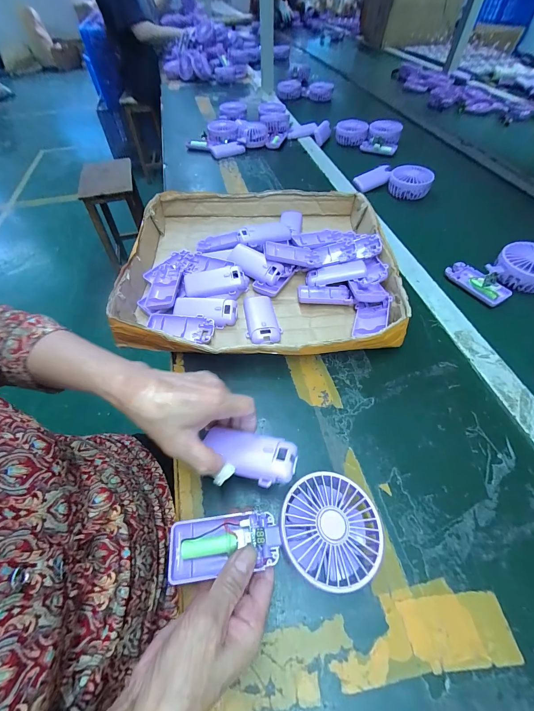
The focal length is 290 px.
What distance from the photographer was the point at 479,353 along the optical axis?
413 millimetres

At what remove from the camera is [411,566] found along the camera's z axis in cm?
28.9

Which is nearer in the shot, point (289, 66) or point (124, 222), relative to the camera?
point (289, 66)

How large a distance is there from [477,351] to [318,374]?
0.225 meters

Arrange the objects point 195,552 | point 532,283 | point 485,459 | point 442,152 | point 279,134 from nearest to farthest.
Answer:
point 195,552 → point 485,459 → point 532,283 → point 442,152 → point 279,134

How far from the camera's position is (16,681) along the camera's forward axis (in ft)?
0.580

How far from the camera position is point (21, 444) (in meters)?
0.224

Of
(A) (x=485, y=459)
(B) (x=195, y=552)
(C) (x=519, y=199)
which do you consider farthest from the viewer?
(C) (x=519, y=199)

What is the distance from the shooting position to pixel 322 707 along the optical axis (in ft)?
0.788

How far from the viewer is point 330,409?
14.58 inches

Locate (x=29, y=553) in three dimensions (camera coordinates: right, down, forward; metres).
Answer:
(-0.163, 0.134, 0.205)

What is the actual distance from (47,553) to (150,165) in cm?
283.3

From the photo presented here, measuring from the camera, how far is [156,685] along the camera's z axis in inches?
7.60

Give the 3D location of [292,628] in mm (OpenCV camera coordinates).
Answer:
(21, 226, 263)

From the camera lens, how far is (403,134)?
32.99 inches

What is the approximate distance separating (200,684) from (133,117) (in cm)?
283.6

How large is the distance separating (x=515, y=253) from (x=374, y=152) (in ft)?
1.802

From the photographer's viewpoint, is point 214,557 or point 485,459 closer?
point 214,557

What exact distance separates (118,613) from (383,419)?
0.327m

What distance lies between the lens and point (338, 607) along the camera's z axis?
10.70 inches

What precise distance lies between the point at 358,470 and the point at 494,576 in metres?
0.137

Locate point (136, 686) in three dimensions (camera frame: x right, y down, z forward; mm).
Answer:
(-86, 214, 204)

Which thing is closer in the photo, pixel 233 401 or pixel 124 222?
pixel 233 401
